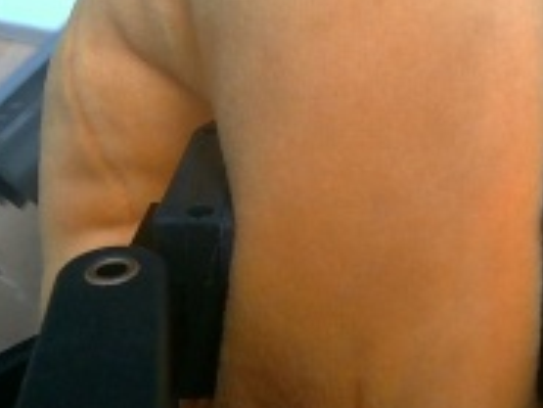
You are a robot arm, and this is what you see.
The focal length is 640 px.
Taking 4 cm as the threshold, is the orange plush toy at (385, 89) beyond it from the camera? Format: JSON
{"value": true}

Taking 20 cm as the threshold, is point (212, 300) beyond it from the camera? Format: JSON
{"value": false}

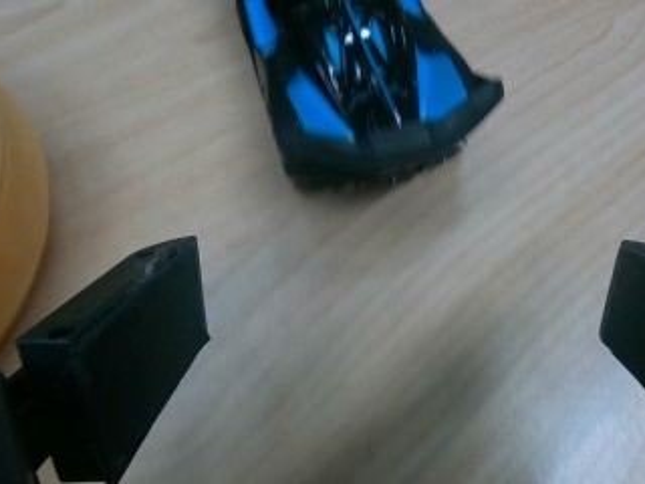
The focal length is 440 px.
Taking 25 cm as the threshold, is point (65, 265) beyond it from the camera? Format: JSON
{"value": false}

Taking 20 cm as the threshold, is point (111, 426) beyond it from the camera? Format: JSON
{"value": false}

